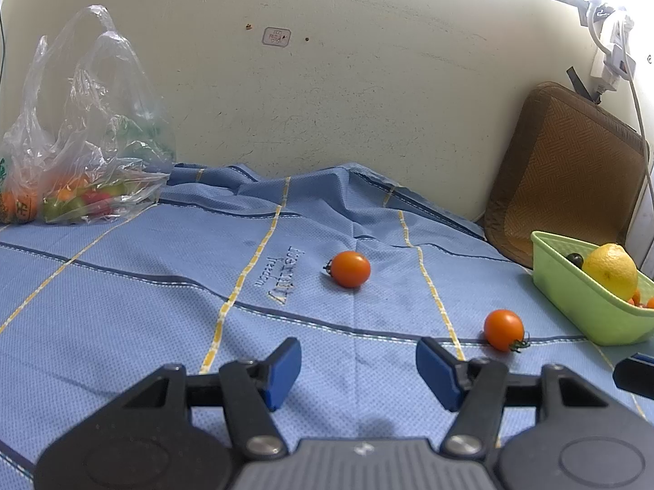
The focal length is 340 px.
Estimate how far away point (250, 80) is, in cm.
36.7
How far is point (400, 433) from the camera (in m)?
0.152
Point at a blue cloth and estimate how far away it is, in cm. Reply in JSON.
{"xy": [138, 301], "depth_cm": 18.8}
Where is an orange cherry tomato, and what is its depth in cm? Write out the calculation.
Location: (349, 268)
Edges: (336, 255), (363, 282)
Span in pixels = sqrt((363 - 336)^2 + (282 - 255)^2) = 38 px
Actual span ≈ 3.0 cm
Depth = focal length * actual span / span in pixels = 340 * 3.0 / 38 = 26.8 cm
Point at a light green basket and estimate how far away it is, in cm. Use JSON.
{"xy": [608, 319], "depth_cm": 24.3}
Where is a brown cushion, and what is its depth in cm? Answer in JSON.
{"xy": [570, 175], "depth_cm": 46.9}
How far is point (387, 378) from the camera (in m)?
0.189
